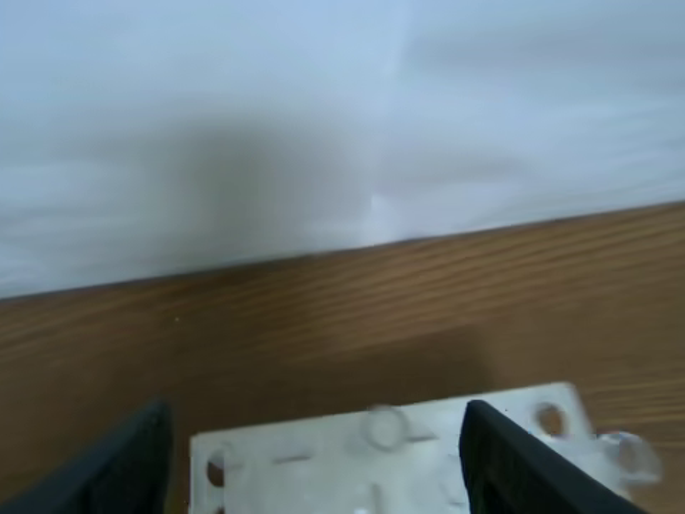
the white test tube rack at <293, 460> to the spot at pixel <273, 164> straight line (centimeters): 16.3
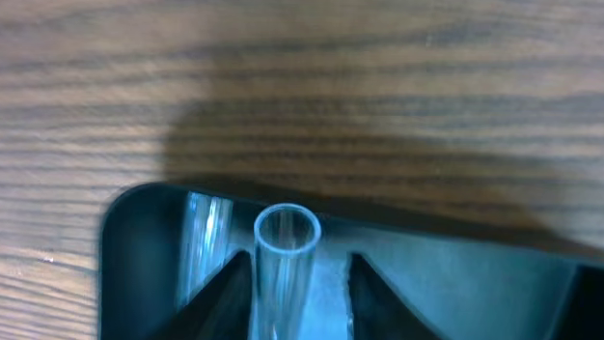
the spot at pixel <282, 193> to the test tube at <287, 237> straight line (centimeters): 1.9
